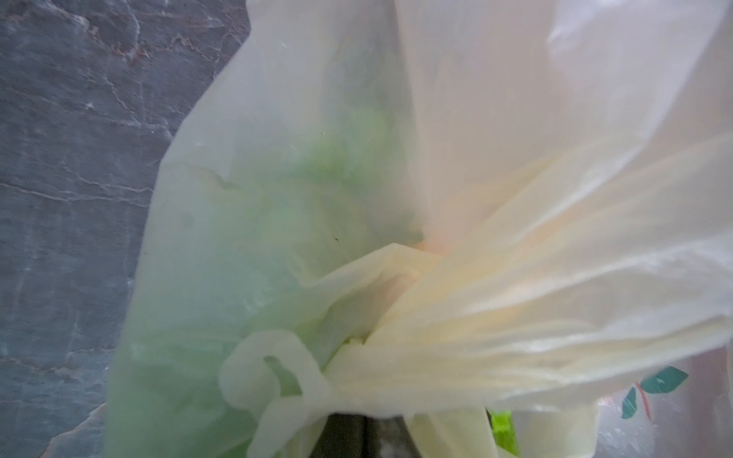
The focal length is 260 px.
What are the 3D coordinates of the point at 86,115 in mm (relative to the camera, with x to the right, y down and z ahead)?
(-114, -39, 104)

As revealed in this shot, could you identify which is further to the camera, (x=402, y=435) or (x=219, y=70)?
(x=219, y=70)

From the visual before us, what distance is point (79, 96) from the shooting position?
0.338ft

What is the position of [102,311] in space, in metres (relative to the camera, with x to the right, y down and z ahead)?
(-0.109, 0.036, 0.105)

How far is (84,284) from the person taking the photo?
0.103 m

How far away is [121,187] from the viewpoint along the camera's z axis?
108 millimetres

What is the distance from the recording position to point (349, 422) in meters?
0.063

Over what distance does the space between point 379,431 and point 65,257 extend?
13.3cm

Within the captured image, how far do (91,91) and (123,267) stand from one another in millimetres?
69

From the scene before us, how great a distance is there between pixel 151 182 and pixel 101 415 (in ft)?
0.301

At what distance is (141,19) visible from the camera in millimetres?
111

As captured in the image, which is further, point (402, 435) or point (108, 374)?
point (108, 374)

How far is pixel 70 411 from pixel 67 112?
0.111 meters

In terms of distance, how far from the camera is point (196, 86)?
0.118 meters

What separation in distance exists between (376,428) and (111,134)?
0.468ft

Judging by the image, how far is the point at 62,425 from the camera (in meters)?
0.100

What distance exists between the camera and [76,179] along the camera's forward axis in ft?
0.336

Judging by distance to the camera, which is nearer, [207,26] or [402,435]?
[402,435]

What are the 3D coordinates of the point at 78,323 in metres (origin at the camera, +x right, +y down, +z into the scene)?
(-0.115, 0.039, 0.102)

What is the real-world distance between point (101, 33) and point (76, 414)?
0.145 m

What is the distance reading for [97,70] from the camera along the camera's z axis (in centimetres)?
10.5
